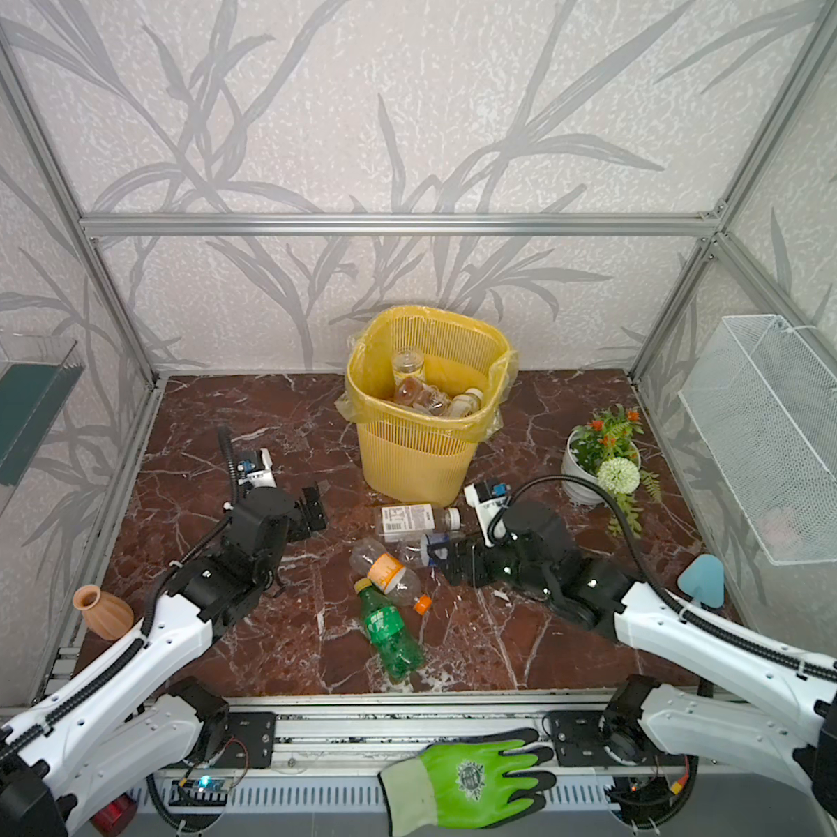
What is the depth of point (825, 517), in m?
0.63
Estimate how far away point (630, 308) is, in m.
1.14
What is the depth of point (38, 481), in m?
0.88
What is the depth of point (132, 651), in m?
0.49
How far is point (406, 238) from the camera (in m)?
1.01
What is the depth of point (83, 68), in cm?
77.7
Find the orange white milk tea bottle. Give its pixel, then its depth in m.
(464, 405), 0.929 m
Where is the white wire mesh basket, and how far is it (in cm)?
(801, 479), 78.9 cm
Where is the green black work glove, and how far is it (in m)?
(464, 784), 0.705 m
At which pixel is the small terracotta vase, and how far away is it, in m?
(101, 609), 0.768 m
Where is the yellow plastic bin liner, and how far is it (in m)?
(439, 366), 0.999 m
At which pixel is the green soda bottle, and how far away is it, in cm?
(403, 659), 77.3 cm
